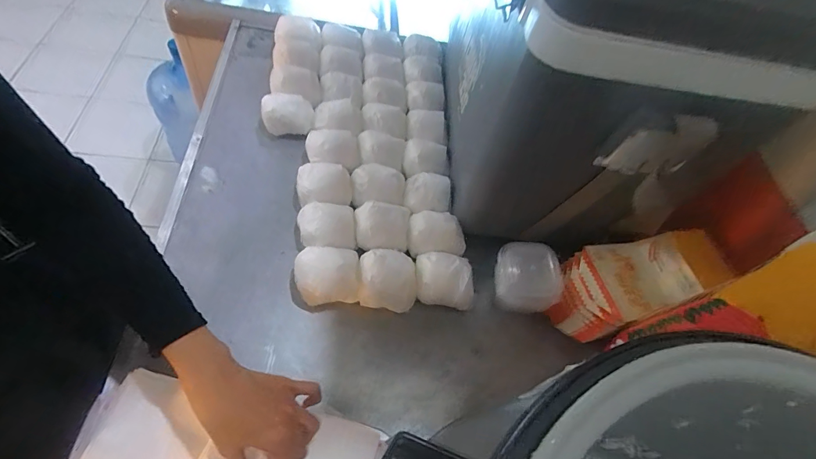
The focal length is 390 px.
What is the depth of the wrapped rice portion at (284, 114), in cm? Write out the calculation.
Endpoints: (260, 114), (314, 114)
Actual span ≈ 8.7 cm
Span in the image = 314 - 260 = 54 px
Distance = focal length · actual span / span in the image = 390 · 8.7 / 54 = 62.8 cm
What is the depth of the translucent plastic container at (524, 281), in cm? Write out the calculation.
Endpoints: (528, 242), (528, 313)
Actual span ≈ 9.7 cm
Span in the image = 313 - 242 = 71 px
Distance = focal length · actual span / span in the image = 390 · 9.7 / 71 = 53.3 cm
